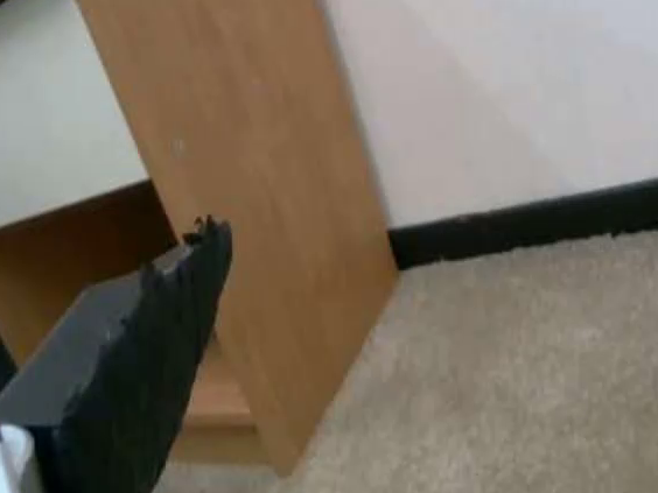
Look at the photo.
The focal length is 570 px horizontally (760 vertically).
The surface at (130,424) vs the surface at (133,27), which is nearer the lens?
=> surface at (130,424)
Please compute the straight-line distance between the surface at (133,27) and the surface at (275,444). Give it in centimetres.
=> 33.7
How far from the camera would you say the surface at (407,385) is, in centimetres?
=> 64.1
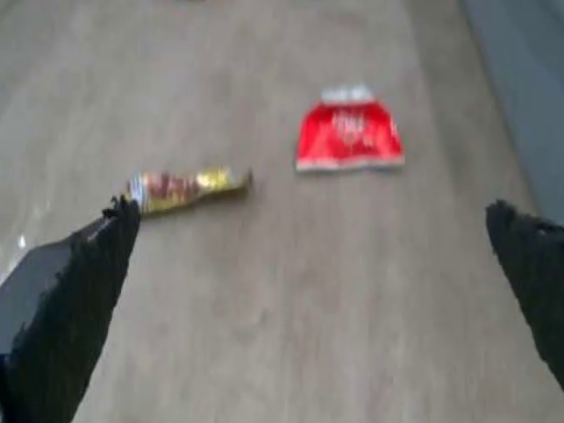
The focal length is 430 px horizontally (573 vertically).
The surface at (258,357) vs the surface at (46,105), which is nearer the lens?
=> surface at (258,357)
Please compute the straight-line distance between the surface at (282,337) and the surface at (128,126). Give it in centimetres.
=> 42.3
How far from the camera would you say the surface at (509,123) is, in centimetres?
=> 69.6
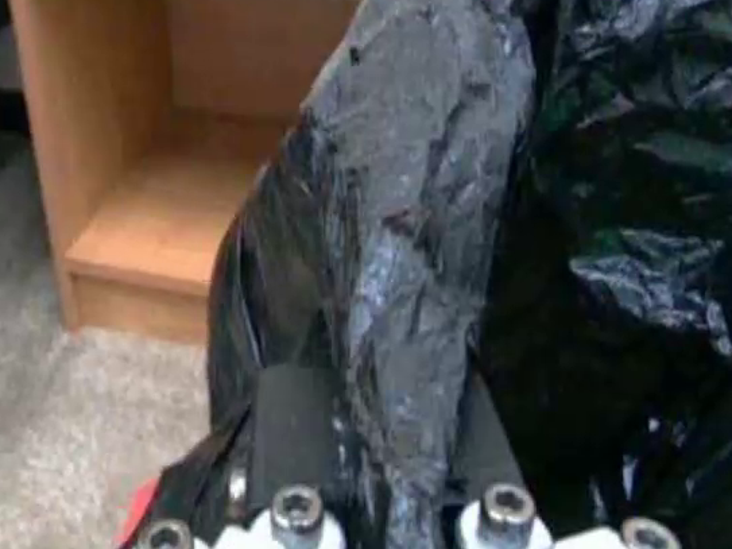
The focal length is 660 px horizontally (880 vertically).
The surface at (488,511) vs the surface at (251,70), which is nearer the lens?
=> surface at (488,511)
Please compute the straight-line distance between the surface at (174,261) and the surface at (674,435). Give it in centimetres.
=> 49.9
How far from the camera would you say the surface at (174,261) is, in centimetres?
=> 63.1
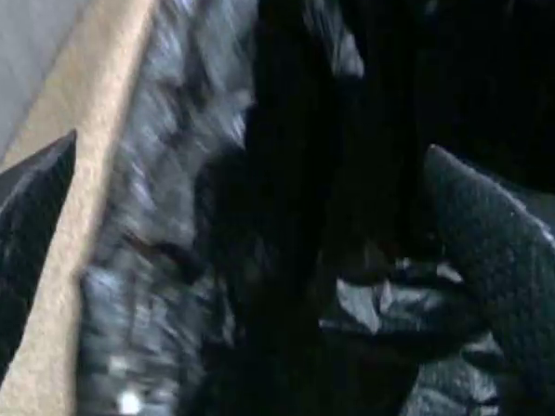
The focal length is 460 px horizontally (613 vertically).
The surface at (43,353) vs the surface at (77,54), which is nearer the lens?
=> surface at (43,353)
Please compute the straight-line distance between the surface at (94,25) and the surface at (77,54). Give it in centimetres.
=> 3.0
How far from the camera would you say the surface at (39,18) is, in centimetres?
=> 39.2
